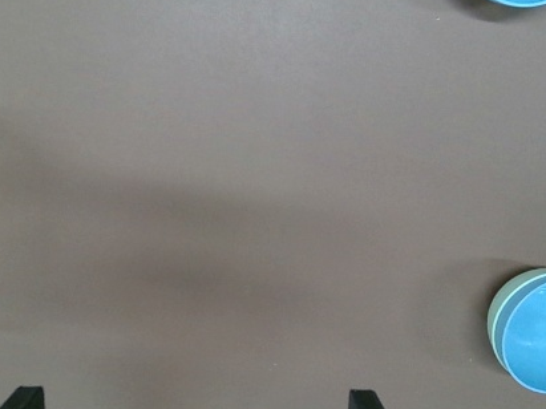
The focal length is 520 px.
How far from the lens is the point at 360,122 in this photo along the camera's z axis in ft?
1.854

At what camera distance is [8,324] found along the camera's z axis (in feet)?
1.967

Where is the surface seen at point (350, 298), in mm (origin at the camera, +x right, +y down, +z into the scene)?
(89, 110, 614)

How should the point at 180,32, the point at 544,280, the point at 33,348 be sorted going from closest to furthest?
the point at 180,32 → the point at 544,280 → the point at 33,348

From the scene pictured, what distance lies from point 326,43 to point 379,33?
0.182ft

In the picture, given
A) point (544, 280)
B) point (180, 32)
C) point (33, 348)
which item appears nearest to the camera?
point (180, 32)

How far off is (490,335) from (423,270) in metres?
0.101

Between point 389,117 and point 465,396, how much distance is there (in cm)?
36.2

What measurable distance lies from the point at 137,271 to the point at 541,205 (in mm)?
465

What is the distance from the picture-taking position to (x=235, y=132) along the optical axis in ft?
1.832

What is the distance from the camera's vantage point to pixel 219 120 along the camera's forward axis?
0.554 m

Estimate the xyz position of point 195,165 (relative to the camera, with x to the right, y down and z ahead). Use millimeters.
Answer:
(-86, -43, 564)

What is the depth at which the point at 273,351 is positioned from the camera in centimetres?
62.5

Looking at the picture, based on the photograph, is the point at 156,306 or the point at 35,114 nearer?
the point at 35,114

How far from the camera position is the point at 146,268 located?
590mm

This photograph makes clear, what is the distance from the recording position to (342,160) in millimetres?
574

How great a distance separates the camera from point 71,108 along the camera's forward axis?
0.542m

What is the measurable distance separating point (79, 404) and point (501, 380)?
527mm

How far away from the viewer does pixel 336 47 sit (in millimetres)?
545

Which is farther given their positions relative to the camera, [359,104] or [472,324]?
[472,324]

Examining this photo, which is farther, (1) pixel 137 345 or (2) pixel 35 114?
(1) pixel 137 345

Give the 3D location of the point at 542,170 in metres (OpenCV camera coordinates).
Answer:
(0.296, -0.037, 0.591)

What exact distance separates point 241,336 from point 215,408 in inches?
4.13
